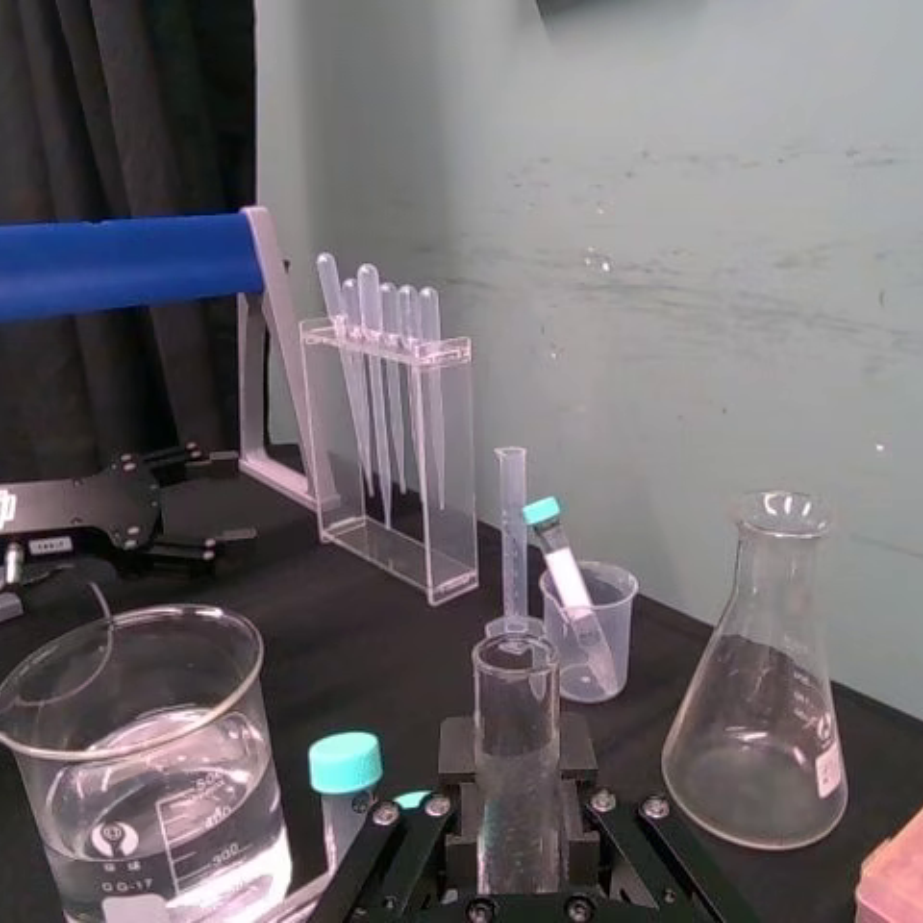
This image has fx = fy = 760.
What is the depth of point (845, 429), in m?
0.687
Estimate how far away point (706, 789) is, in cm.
34.9
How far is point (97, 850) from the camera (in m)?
0.258
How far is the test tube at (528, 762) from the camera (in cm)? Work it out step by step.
Real size ~ 1.7 cm
Edges: (474, 764), (559, 762)
Size in pixels = sqrt((559 - 474)**2 + (764 - 762)**2) = 85 px
Distance from the camera = focal length * real size / size in pixels = 760 * 1.7 / 85 = 15.2 cm
